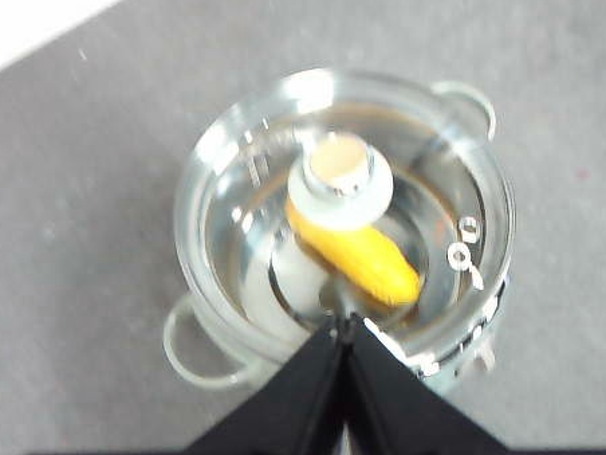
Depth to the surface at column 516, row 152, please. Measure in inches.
Estimated at 23.7 inches.
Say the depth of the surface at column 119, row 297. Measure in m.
Somewhere near 0.572 metres.
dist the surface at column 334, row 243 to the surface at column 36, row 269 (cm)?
Somewhere around 31.6 centimetres.
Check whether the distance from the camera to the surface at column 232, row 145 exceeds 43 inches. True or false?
false
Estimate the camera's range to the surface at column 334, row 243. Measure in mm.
Estimated at 432 millimetres.
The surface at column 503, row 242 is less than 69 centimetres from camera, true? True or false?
true
